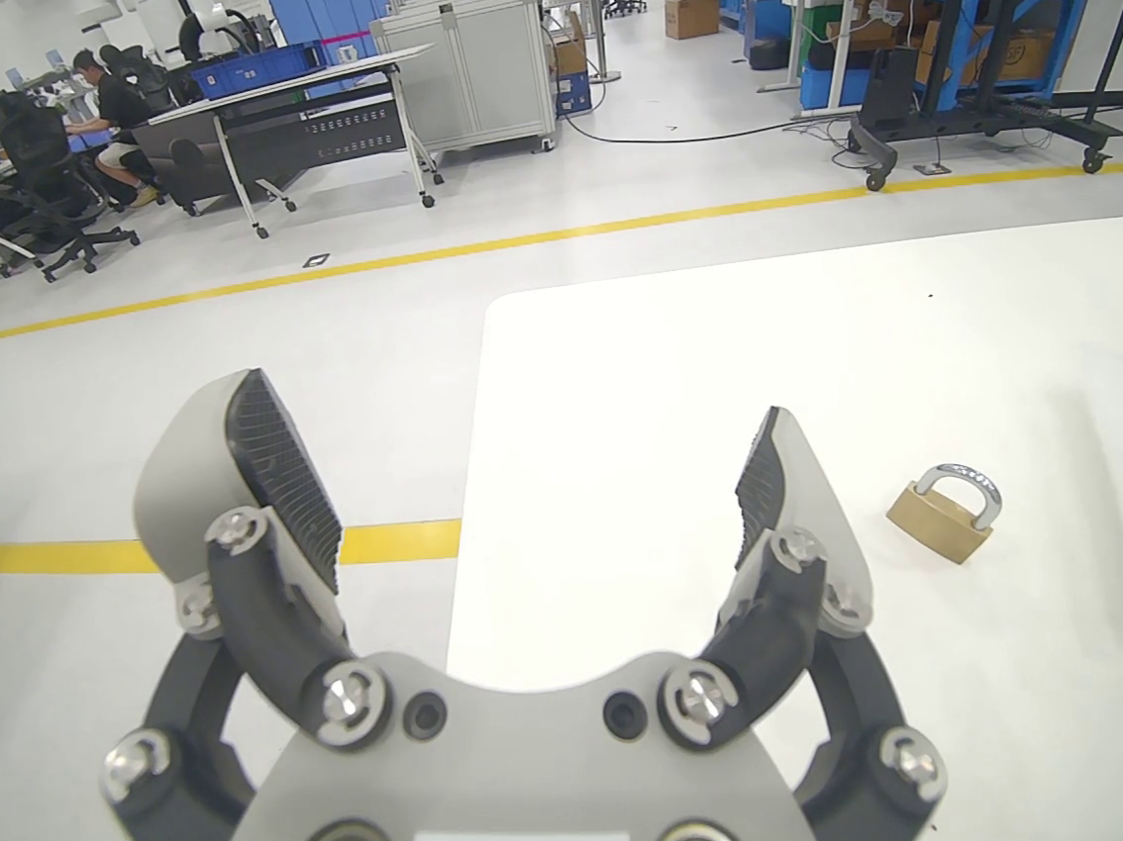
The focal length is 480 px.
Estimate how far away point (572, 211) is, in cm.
233.7
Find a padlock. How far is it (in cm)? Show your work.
Location: (926, 513)
Edges: (915, 482), (989, 536)
Span in the image = sqrt((989 - 915)**2 + (536 - 482)**2) = 92 px
Real span ~ 4.5 cm
Distance from the camera = focal length * real span / span in the image = 480 * 4.5 / 92 = 23.5 cm
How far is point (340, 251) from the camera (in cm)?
248.0
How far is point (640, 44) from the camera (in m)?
4.878
